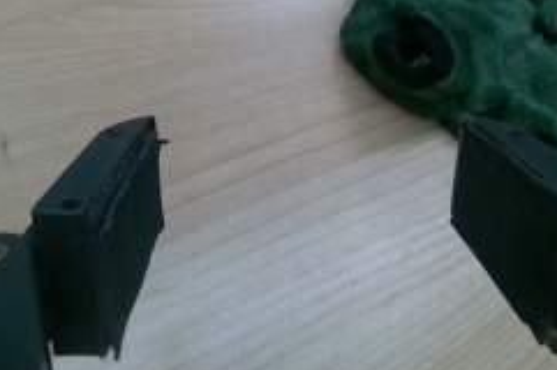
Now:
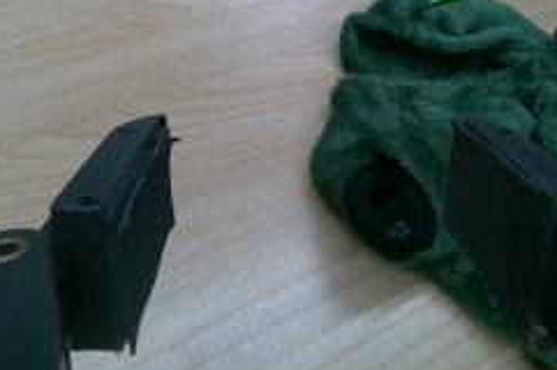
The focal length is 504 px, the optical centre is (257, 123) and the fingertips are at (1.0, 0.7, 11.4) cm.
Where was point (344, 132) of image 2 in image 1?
[370, 8]
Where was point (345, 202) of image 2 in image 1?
[373, 51]
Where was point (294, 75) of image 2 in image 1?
out of view
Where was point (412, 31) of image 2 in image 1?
out of view
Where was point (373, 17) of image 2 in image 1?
out of view
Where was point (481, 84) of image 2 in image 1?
out of view
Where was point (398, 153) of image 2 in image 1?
[420, 10]
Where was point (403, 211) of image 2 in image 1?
[424, 48]
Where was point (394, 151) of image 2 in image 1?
[415, 10]
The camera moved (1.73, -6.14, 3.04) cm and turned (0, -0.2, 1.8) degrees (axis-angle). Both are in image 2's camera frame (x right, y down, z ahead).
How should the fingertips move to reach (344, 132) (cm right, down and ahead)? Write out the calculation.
Match in image 1: (370, 8)
Lens distortion: small
Corrected for the turn = (370, 8) rotated by (0, 0.2, -1.8) degrees = (368, 4)
Shift in y = 4 - 132 = -128 px
Pixels from centre = 4 - 123 = -119 px
Depth = (focal length * move down - pixels from centre * move ahead) / shift = (504 * (-6.14) - (-119) * 3.04) / (-128) = (-3094.56 - (-361.76)) / (-128) = -2732.8 / (-128) = 21.4 cm
Right of the camera = (x - centre x) * depth / focal length = (344 - 257) * 21.4 / 504 = 3.7 cm
Down from the camera = (y - centre y) * depth / focal length = (132 - 123) * 21.4 / 504 = 0.4 cm
From the fingertips = (right, down, depth) - fingertips = (3.7, 0.4, 21.4) - (1.0, 0.7, 11.4) = (2.7, -0.3, 10.0) cm
Between the fingers? no
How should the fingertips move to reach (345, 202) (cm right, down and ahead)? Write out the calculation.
Match in image 1: (373, 51)
Lens distortion: small
Corrected for the turn = (373, 51) rotated by (0, 0.2, -1.8) degrees = (373, 47)
Shift in y = 47 - 202 = -155 px
Pixels from centre = 47 - 123 = -76 px
Depth = (focal length * move down - pixels from centre * move ahead) / shift = (504 * (-6.14) - (-76) * 3.04) / (-155) = (-3094.56 - (-231.04)) / (-155) = -2863.52 / (-155) = 18.5 cm
Right of the camera = (x - centre x) * depth / focal length = (345 - 257) * 18.5 / 504 = 3.2 cm
Down from the camera = (y - centre y) * depth / focal length = (202 - 123) * 18.5 / 504 = 2.9 cm
From the fingertips = (right, down, depth) - fingertips = (3.2, 2.9, 18.5) - (1.0, 0.7, 11.4) = (2.2, 2.2, 7.1) cm
Between the fingers? no
